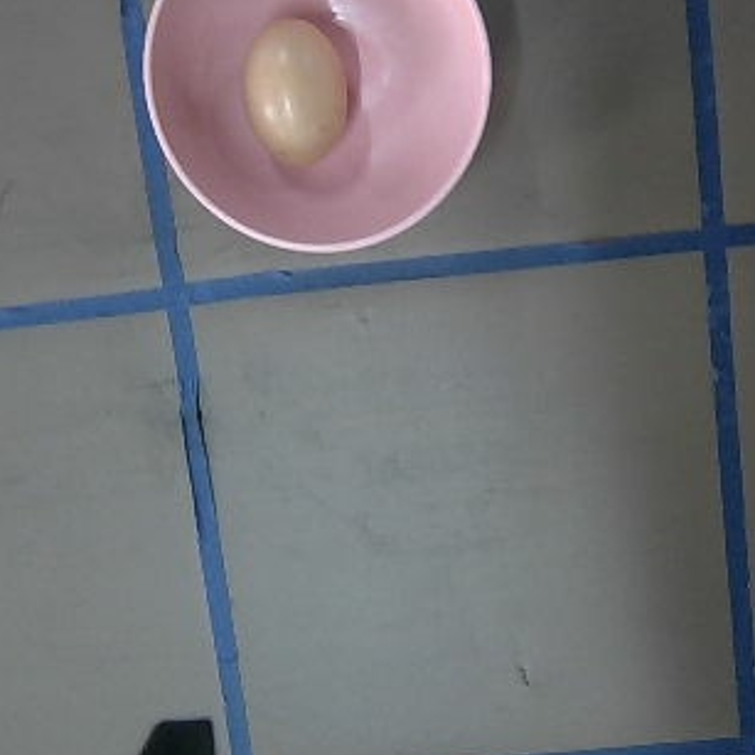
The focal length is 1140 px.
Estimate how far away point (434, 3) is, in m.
0.452
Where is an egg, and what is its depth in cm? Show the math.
Pixel: (296, 87)
Edges: (277, 20), (315, 163)
Apparent span = sqrt((315 - 277)^2 + (163 - 20)^2) = 148 px
Real span: about 6.0 cm
Distance from the camera = focal length * real span / apparent span = 1140 * 6.0 / 148 = 46.2 cm
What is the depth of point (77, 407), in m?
0.516
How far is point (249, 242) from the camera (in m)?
0.502
